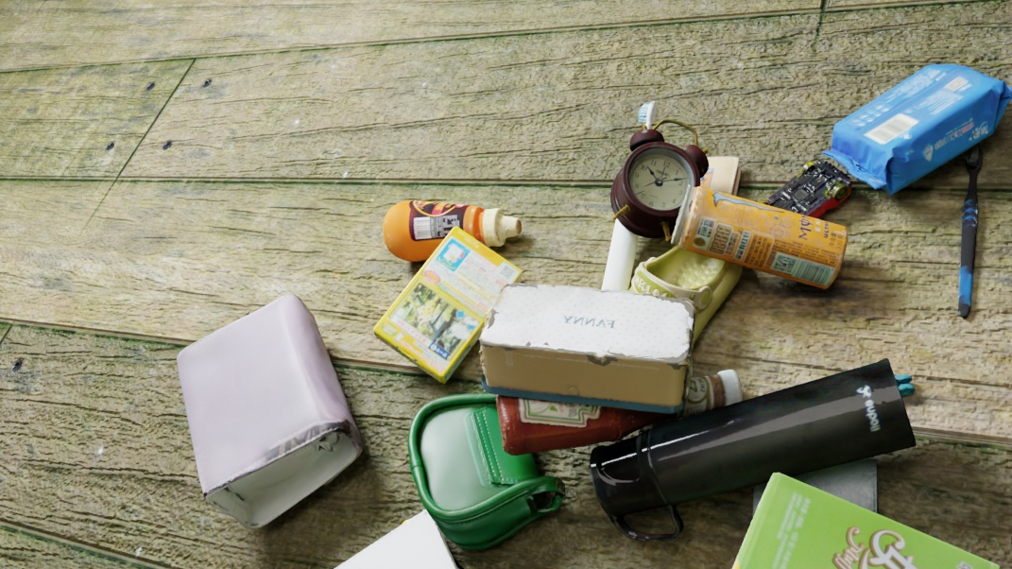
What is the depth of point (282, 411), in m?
0.82
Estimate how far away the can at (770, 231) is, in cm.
76.7
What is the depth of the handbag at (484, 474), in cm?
76.6
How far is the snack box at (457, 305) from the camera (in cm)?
87.9
